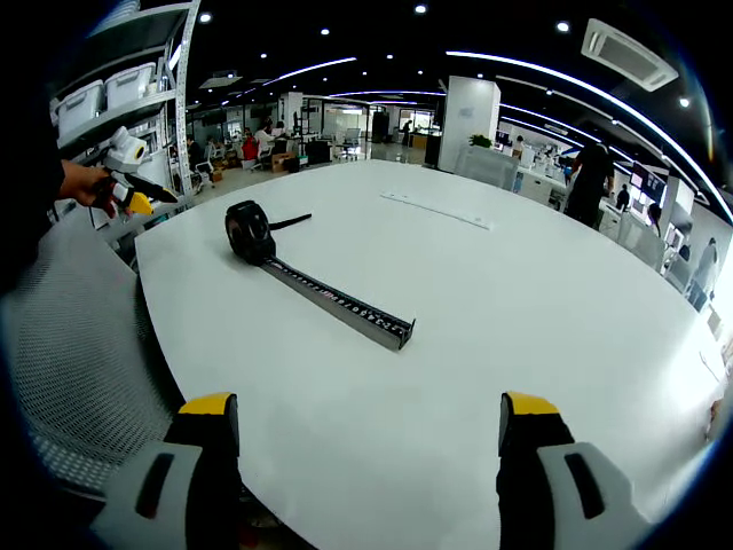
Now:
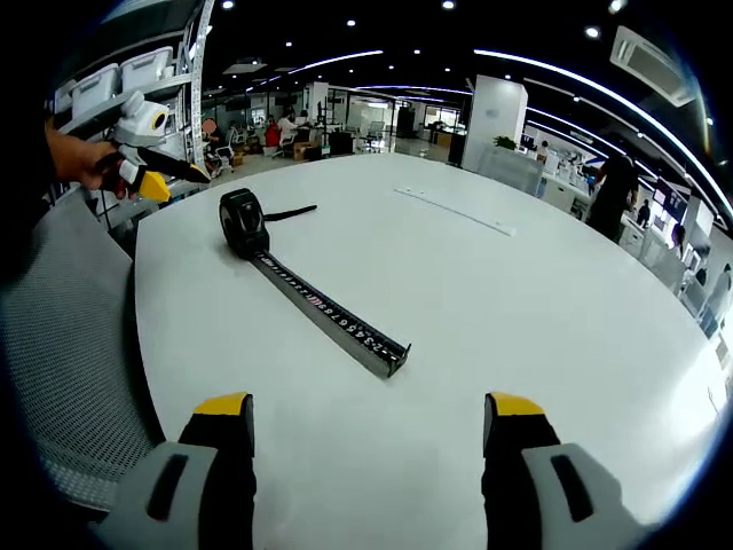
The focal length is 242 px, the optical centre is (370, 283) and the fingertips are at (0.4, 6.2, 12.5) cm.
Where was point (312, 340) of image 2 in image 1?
[326, 329]
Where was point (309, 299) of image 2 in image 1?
[322, 293]
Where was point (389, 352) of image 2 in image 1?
[398, 328]
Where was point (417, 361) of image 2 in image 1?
[423, 334]
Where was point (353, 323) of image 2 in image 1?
[363, 309]
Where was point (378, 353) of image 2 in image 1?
[389, 330]
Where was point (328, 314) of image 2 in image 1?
[340, 304]
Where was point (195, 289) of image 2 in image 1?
[209, 294]
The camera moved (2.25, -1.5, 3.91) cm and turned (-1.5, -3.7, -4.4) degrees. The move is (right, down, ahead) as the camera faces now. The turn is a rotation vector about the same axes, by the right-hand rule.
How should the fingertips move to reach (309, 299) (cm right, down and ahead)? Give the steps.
Match in image 1: (322, 293)
Lens distortion: small
Corrected for the turn = (322, 293) rotated by (1.5, 3.7, 4.4) degrees = (338, 284)
Parallax in x = 338 - 309 = 29 px
Pixels from centre = 338 - 370 = -32 px
Depth = (focal length * move right - pixels from centre * move ahead) / parallax = (242 * 2.25 - (-32) * 3.91) / 29 = (544.5 - (-125.12)) / 29 = 669.62 / 29 = 23.1 cm
Right of the camera = (x - centre x) * depth / focal length = (309 - 370) * 23.1 / 242 = -5.8 cm
Down from the camera = (y - centre y) * depth / focal length = (299 - 283) * 23.1 / 242 = 1.5 cm
From the fingertips = (right, down, depth) - fingertips = (-5.8, 1.5, 23.1) - (0.4, 6.2, 12.5) = (-6.2, -4.7, 10.6) cm
Between the fingers? no
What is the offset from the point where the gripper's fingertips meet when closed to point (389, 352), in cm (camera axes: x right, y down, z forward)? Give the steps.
Match in image 1: (398, 328)
Lens distortion: small
Corrected for the turn = (398, 328) rotated by (1.5, 3.7, 4.4) degrees = (410, 324)
Parallax in y = 324 - 352 = -28 px
Pixels from centre = 324 - 283 = 41 px
Depth = (focal length * move down - pixels from centre * move ahead) / parallax = (242 * (-1.5) - 41 * 3.91) / (-28) = (-363 - 160.31) / (-28) = -523.31 / (-28) = 18.7 cm
Right of the camera: about 1.5 cm
Down from the camera: about 5.5 cm
From the fingertips = (right, down, depth) - fingertips = (1.5, 5.5, 18.7) - (0.4, 6.2, 12.5) = (1.1, -0.7, 6.2) cm
Between the fingers? no
